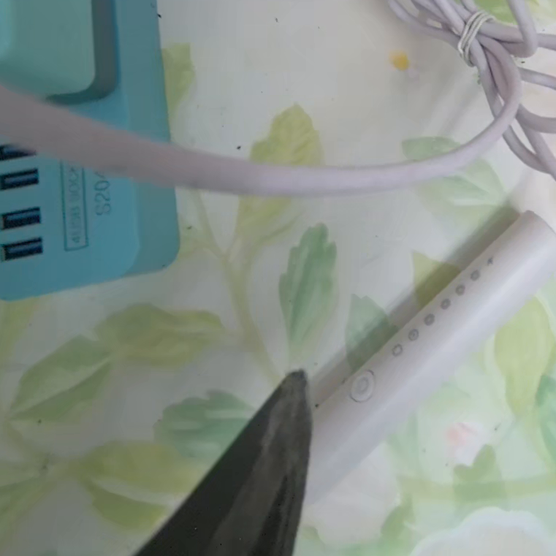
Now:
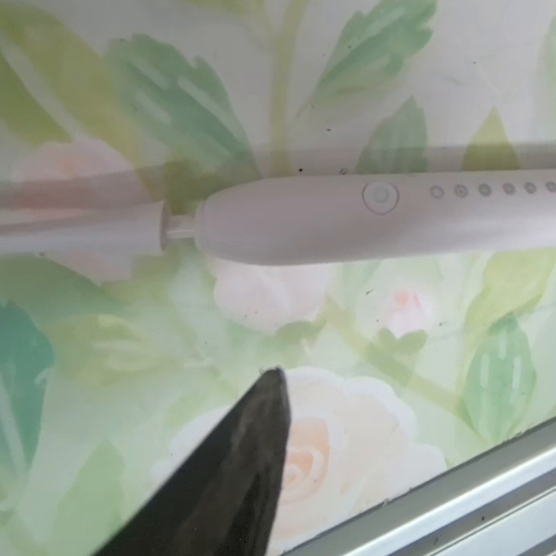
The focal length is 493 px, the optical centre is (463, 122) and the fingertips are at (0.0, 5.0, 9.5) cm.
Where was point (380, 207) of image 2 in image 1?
[365, 395]
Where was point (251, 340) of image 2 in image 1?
[368, 552]
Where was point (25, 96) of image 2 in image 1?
[128, 502]
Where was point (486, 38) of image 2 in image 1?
[372, 213]
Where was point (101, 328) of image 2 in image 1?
out of view
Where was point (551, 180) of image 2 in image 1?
[474, 269]
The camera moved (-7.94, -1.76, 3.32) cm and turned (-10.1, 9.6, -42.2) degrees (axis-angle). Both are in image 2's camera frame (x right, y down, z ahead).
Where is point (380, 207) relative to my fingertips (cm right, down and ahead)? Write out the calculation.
Same point in image 1: (365, 395)
Lens distortion: small
Corrected for the turn = (365, 395) rotated by (10.1, -9.6, 42.2) degrees = (158, 150)
Disparity in x = 158 − 380 = -222 px
Pixels from centre = 158 − 463 = -305 px
Depth = (focal length × move right − pixels from centre × move ahead) ÷ disparity = (493 × (-7.94) − (-305) × 3.32) ÷ (-222) = (-3914.42 − (-1012.6)) ÷ (-222) = -2901.82 ÷ (-222) = 13.1 cm
Right of the camera ≈ -2.2 cm
Down from the camera ≈ 2.1 cm
Offset = (right, down, depth) − fingertips = (-2.2, 2.1, 13.1) − (0.0, 5.0, 9.5) = (-2.2, -2.9, 3.6) cm
Between the fingers? no
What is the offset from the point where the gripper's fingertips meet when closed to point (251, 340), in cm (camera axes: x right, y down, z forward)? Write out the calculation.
Same point in image 1: (368, 552)
Lens distortion: small, but non-square pixels can throw off triangulation
Depth ≈ 15.7 cm
Right of the camera ≈ -6.7 cm
Down from the camera ≈ 6.5 cm
Offset = (right, down, depth) − fingertips = (-6.7, 6.5, 15.7) − (0.0, 5.0, 9.5) = (-6.7, 1.5, 6.2) cm
Between the fingers? no
